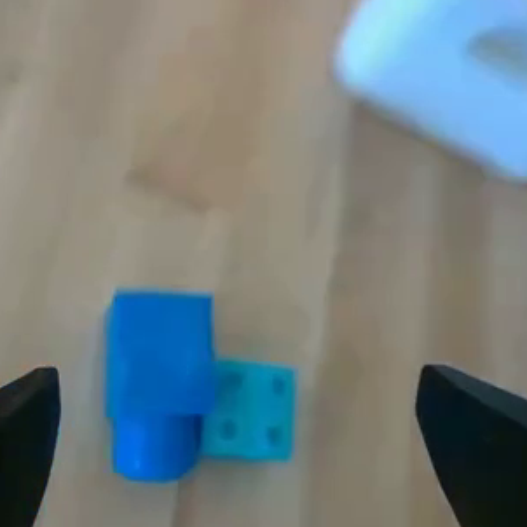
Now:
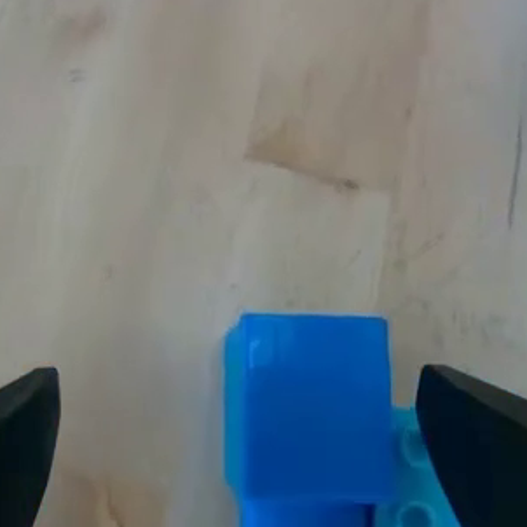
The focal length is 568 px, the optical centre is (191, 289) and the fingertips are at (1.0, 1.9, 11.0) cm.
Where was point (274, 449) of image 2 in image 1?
[137, 381]
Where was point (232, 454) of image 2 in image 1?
[111, 390]
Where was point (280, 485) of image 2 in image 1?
[142, 405]
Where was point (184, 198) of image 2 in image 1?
[78, 211]
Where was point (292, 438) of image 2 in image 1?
[148, 374]
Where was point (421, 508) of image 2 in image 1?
[232, 420]
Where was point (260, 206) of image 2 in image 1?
[136, 218]
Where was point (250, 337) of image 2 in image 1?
[120, 311]
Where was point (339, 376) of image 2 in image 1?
[179, 333]
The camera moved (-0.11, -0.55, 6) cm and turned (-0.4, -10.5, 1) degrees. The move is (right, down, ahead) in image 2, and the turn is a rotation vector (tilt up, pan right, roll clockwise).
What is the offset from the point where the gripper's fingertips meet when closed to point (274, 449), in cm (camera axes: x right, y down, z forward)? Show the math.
Match in image 1: (137, 381)
Lens distortion: small
With the camera's turn undone = (137, 381) rotated by (0.4, 10.5, -1) degrees = (243, 377)
Parallax in y = 377 − 449 = -72 px
Pixels from centre = 377 − 289 = 88 px
Depth = (focal length × move down − pixels from centre × move ahead) / parallax = (568 × (-0.55) − 88 × 6) / (-72) = (-312.4 − 528) / (-72) = -840.4 / (-72) = 11.7 cm
Right of the camera = (x − centre x) × depth / focal length = (274 − 191) × 11.7 / 568 = 1.7 cm
Down from the camera = (y − centre y) × depth / focal length = (449 − 289) × 11.7 / 568 = 3.3 cm
From the fingertips = (right, down, depth) − fingertips = (1.7, 3.3, 11.7) − (1.0, 1.9, 11.0) = (0.7, 1.4, 0.7) cm
Between the fingers? maybe
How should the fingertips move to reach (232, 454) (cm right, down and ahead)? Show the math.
Match in image 1: (111, 390)
Lens distortion: small
With the camera's turn undone = (111, 390) rotated by (0.4, 10.5, -1) degrees = (217, 386)
Parallax in y = 386 − 454 = -68 px
Pixels from centre = 386 − 289 = 97 px
Depth = (focal length × move down − pixels from centre × move ahead) / parallax = (568 × (-0.55) − 97 × 6) / (-68) = (-312.4 − 582) / (-68) = -894.4 / (-68) = 13.2 cm
Right of the camera = (x − centre x) × depth / focal length = (232 − 191) × 13.2 / 568 = 1.0 cm
Down from the camera = (y − centre y) × depth / focal length = (454 − 289) × 13.2 / 568 = 3.8 cm
From the fingertips = (right, down, depth) − fingertips = (1.0, 3.8, 13.2) − (1.0, 1.9, 11.0) = (0.0, 1.9, 2.2) cm
Between the fingers? no
